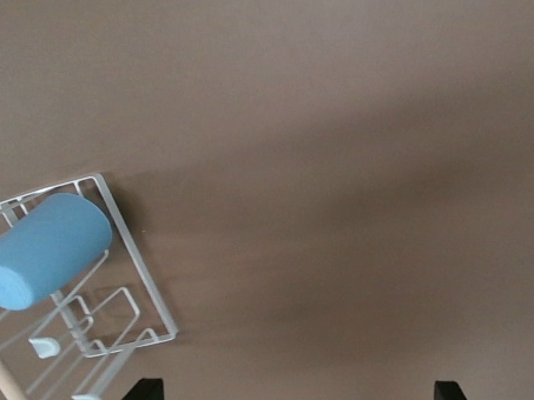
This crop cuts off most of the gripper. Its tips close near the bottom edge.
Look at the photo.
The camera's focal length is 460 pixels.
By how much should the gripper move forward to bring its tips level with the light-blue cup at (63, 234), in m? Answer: 0.270m from the fingertips.
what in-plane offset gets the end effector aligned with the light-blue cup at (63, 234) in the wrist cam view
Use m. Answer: 0.244m left and 0.021m up.
